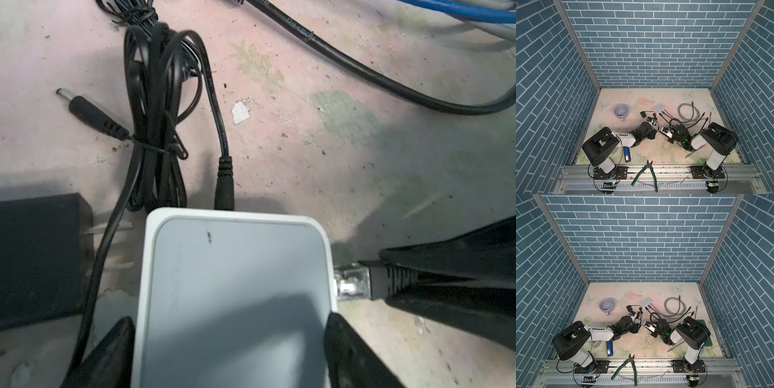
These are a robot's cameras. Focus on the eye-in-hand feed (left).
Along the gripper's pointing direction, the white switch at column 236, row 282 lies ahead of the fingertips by 8 millimeters.
